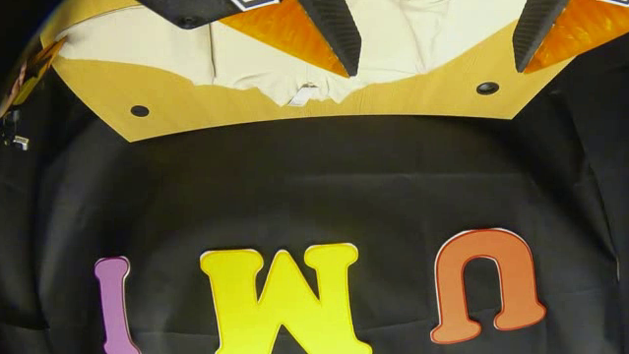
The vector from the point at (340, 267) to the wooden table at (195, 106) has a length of 514 millimetres.
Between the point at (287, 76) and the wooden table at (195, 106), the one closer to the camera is the point at (287, 76).
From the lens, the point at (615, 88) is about 584 millimetres away.
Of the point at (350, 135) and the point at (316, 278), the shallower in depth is the point at (316, 278).
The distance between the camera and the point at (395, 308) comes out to 573 millimetres.
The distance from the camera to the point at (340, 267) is 599 millimetres.
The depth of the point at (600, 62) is 626 millimetres.
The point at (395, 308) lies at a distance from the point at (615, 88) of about 958 millimetres.
